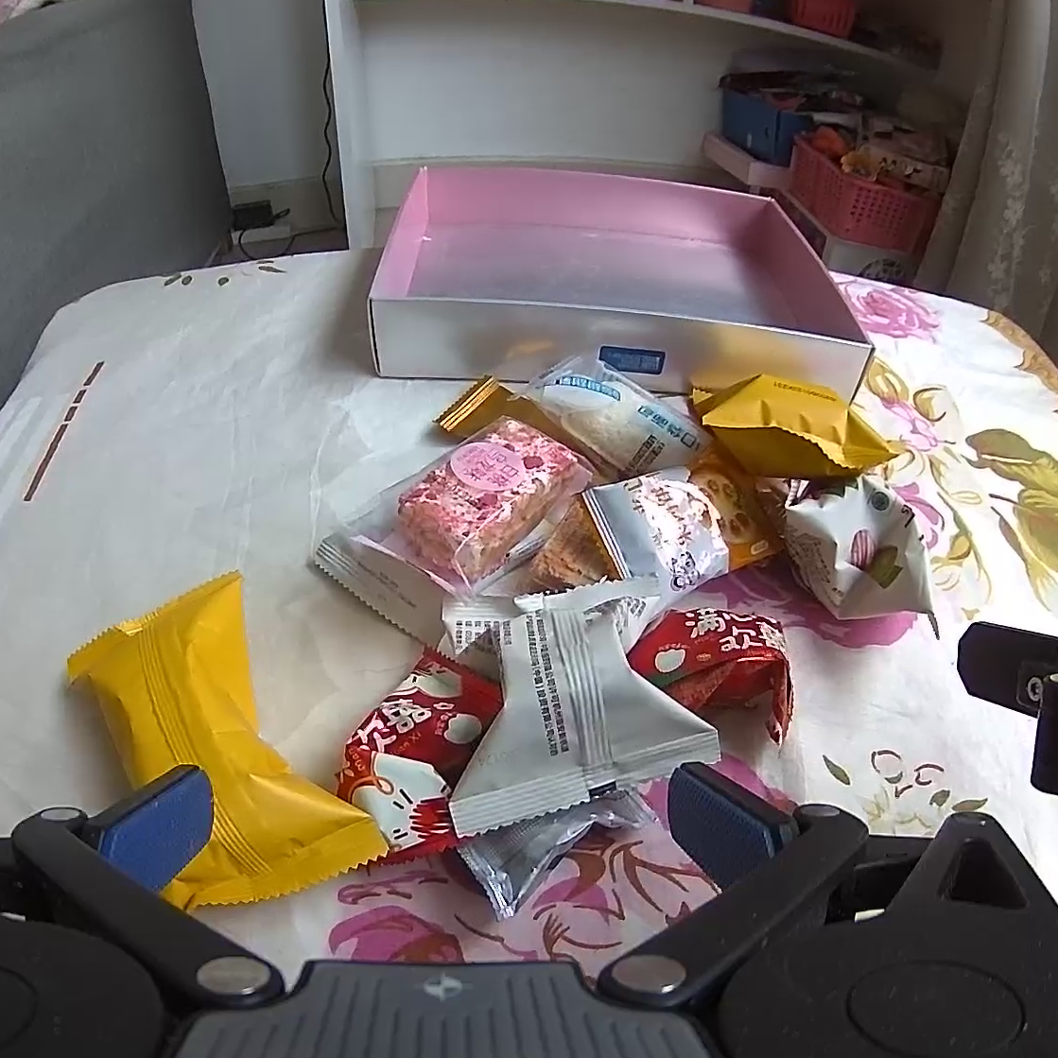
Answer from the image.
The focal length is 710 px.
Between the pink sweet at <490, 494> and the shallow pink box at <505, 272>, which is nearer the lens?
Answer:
pink sweet
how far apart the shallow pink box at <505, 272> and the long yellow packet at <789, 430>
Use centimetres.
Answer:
24.4
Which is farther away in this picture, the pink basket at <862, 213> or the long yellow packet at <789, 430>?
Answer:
pink basket
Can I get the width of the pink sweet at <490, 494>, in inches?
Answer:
1.5
